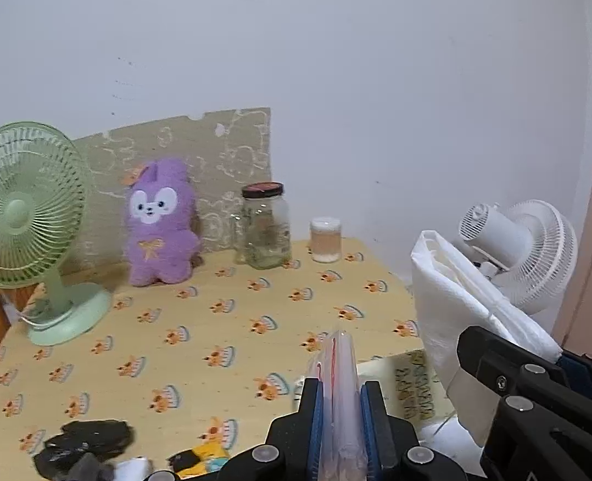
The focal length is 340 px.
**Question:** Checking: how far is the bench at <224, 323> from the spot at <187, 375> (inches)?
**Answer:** Straight line: 4.1 inches.

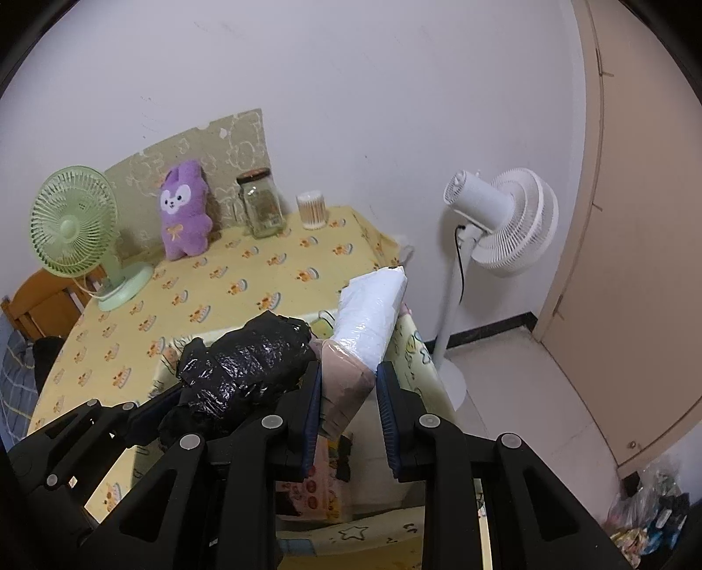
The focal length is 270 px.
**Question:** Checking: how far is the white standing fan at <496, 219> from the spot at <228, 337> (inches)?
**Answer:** Straight line: 23.7 inches.

